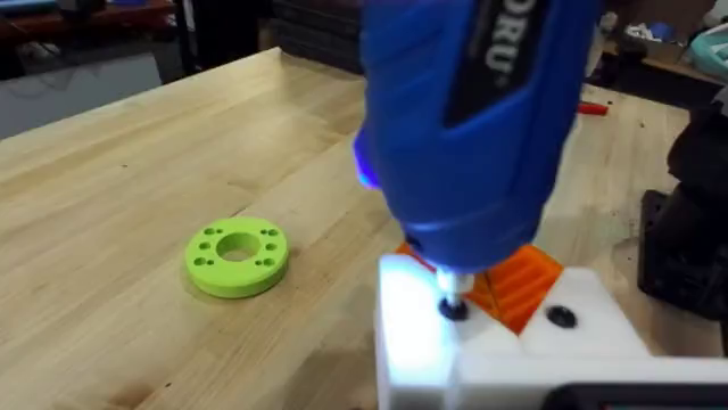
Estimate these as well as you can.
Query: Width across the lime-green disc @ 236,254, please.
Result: Probably around 8.6 centimeters.
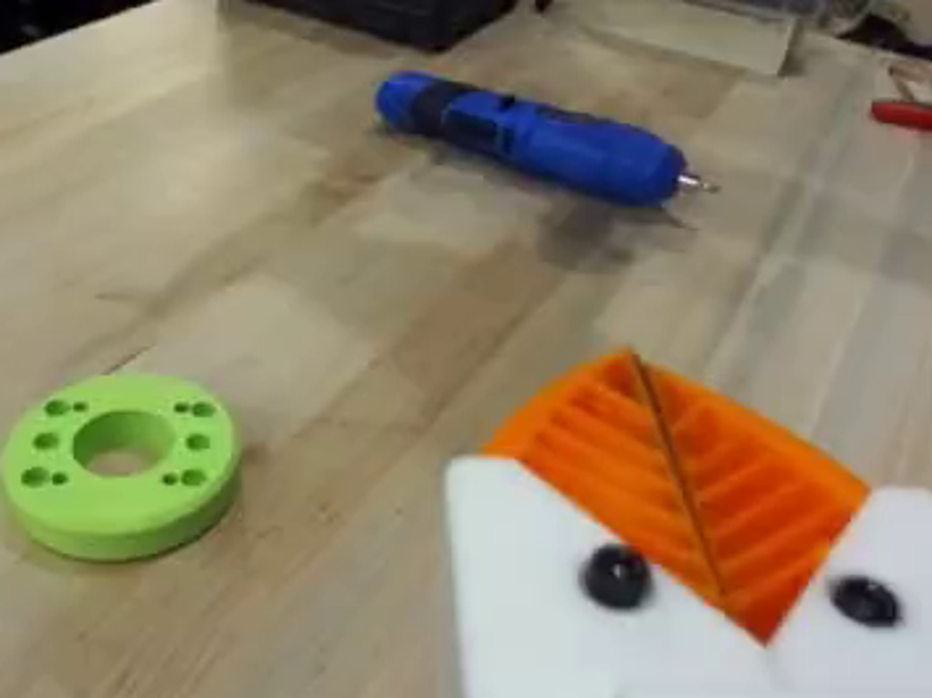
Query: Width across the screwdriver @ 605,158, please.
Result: Probably around 4.4 centimeters.
